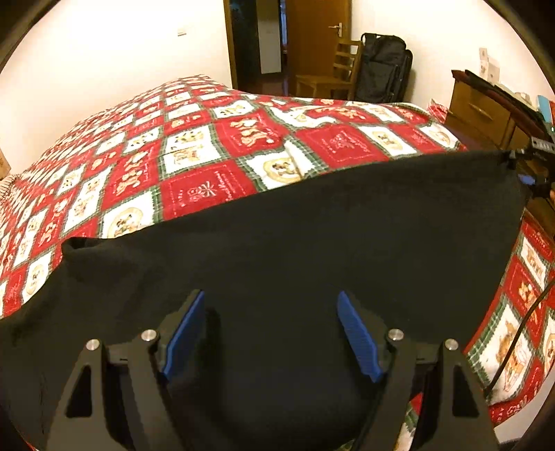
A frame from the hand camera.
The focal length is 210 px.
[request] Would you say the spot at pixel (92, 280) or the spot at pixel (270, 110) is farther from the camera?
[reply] the spot at pixel (270, 110)
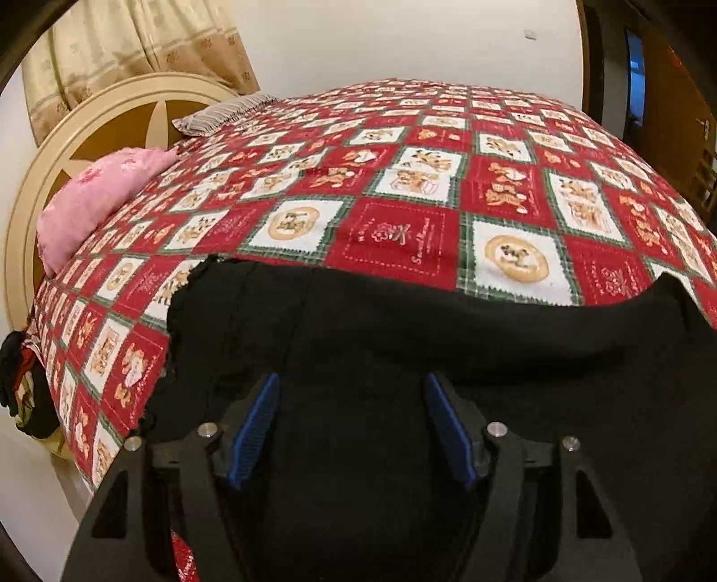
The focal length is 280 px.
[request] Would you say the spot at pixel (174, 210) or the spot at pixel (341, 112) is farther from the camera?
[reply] the spot at pixel (341, 112)
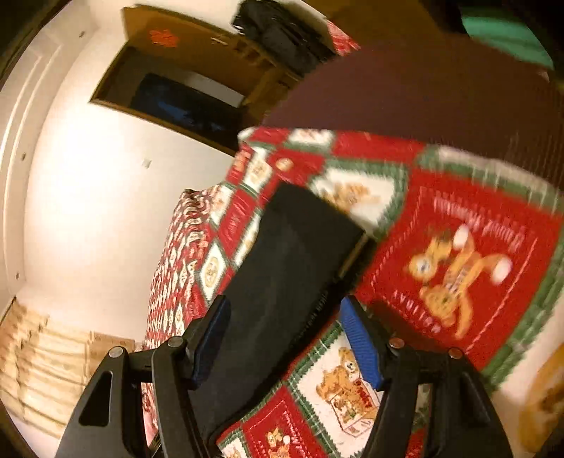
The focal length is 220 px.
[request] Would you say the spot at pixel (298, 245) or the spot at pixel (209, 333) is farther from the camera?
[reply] the spot at pixel (298, 245)
